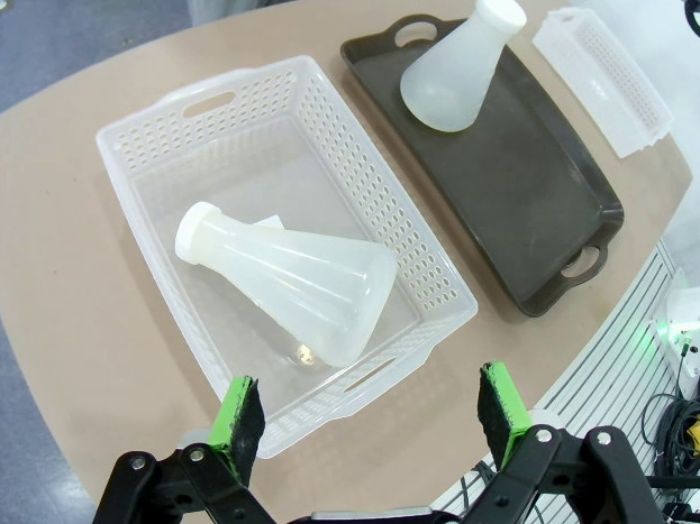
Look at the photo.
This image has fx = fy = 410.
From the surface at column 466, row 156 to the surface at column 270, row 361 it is 32.8 cm.
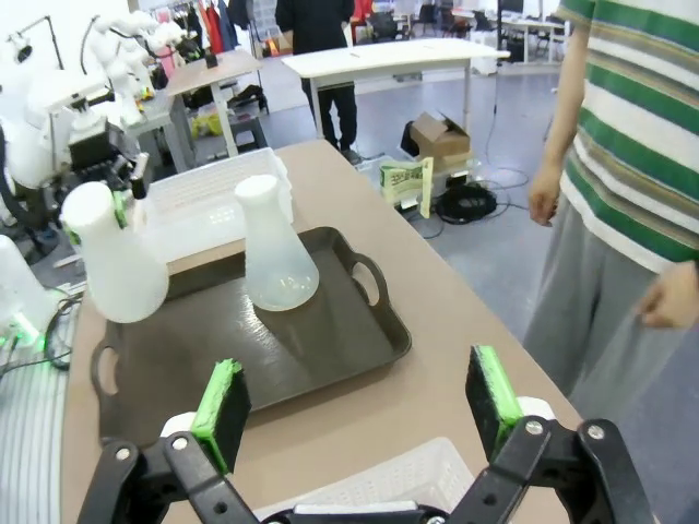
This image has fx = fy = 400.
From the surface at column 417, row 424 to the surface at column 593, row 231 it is 40.4 cm.
